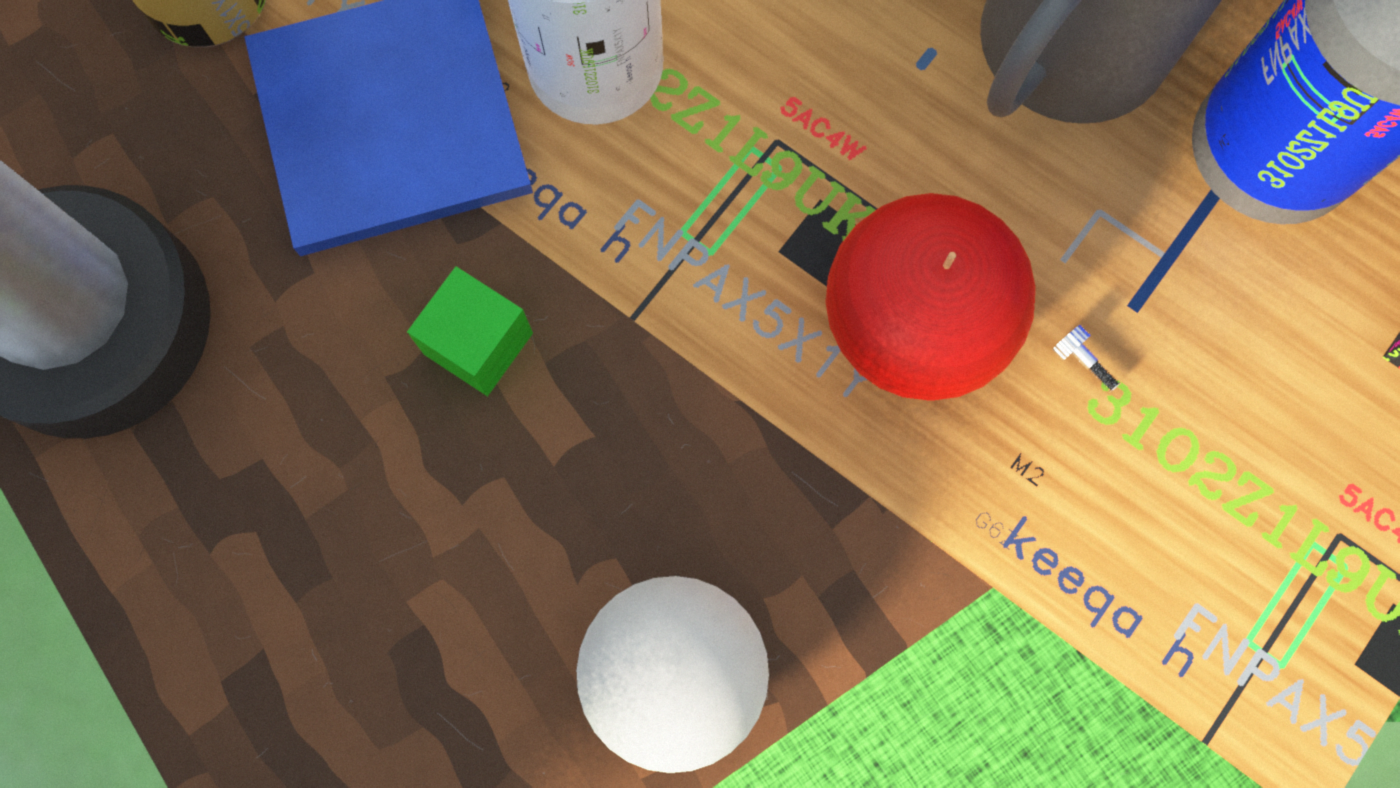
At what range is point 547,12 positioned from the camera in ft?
1.508

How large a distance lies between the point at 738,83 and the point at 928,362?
0.162 m

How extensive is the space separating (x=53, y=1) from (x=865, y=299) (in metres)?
0.372

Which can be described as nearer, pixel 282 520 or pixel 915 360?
pixel 915 360

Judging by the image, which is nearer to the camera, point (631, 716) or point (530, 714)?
point (631, 716)

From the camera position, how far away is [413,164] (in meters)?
0.528

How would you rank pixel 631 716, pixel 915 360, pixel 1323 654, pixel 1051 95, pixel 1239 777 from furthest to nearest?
pixel 1239 777, pixel 1051 95, pixel 1323 654, pixel 915 360, pixel 631 716

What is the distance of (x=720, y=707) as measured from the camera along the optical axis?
0.427m

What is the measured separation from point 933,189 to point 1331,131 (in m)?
0.148

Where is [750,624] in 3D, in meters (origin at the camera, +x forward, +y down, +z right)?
(0.448, 0.079, 0.017)

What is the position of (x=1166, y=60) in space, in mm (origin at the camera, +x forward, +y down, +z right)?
(501, -128, 179)

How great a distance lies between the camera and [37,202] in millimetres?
427

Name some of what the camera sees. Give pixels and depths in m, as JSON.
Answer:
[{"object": "tile", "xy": [385, 119], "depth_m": 0.533}, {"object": "ball", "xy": [672, 674], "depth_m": 0.422}]

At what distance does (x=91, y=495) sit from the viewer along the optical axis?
50.4 centimetres

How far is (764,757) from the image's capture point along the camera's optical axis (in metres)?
1.104

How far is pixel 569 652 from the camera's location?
490 mm

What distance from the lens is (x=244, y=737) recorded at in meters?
0.482

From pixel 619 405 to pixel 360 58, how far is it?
18.2 cm
